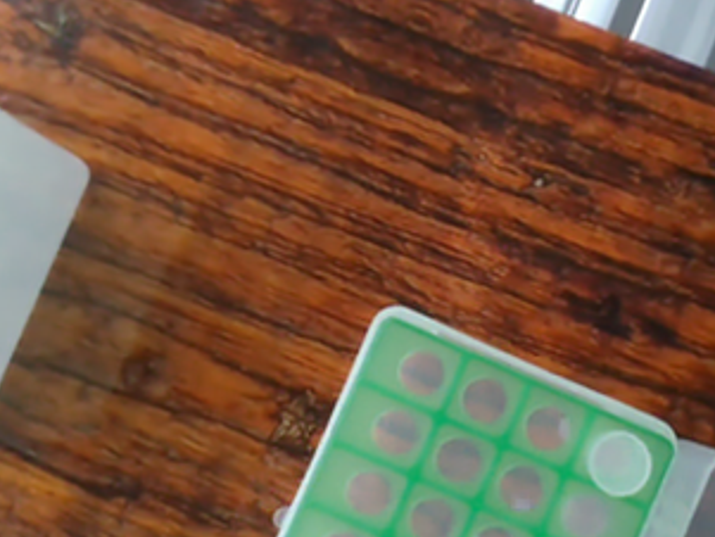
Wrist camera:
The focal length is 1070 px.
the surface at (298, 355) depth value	41.5 centimeters.
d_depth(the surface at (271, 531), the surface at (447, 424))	13.6 centimeters.
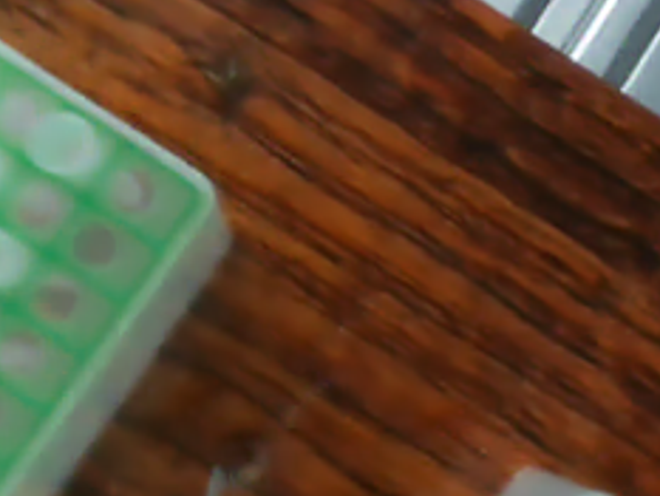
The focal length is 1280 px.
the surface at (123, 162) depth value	33.7 centimeters.
